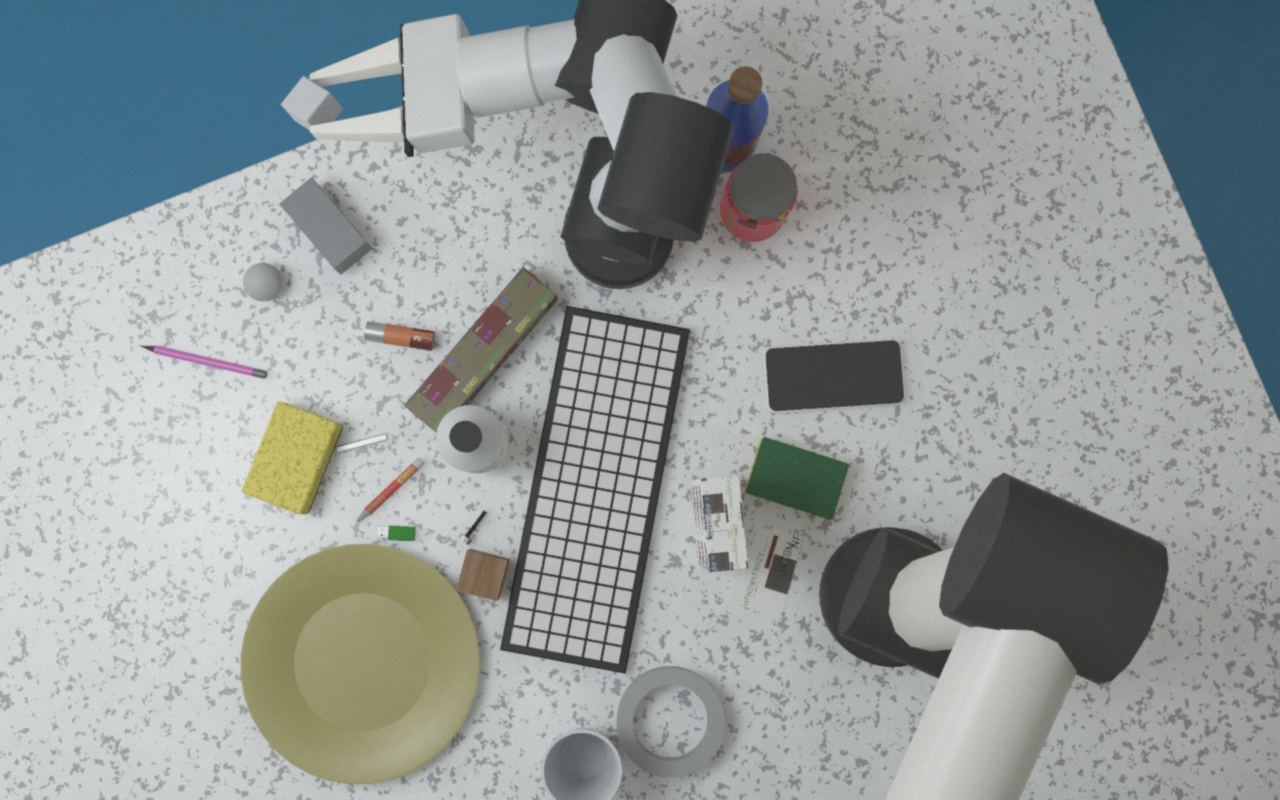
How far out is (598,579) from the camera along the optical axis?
1540 mm

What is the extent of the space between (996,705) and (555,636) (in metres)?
0.615

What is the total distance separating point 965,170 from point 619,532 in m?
0.524

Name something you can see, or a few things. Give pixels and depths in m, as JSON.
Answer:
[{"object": "phone", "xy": [834, 376], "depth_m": 1.564}]

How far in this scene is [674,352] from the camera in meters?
1.557

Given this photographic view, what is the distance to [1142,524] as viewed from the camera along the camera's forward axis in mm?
1567

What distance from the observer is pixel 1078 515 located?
1015 mm

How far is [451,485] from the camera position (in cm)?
155.7

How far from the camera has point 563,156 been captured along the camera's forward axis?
5.194ft

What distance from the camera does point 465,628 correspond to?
1531mm

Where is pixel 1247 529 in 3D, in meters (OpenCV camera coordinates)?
(0.629, 0.134, 1.569)

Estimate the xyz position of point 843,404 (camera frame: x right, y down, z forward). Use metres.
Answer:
(0.210, 0.005, 1.562)

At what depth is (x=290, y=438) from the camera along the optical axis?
151.8cm

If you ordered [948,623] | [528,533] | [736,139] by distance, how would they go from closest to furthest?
[948,623]
[736,139]
[528,533]

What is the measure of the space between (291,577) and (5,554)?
11.63 inches

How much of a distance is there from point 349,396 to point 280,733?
346 millimetres

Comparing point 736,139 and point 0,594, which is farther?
point 0,594
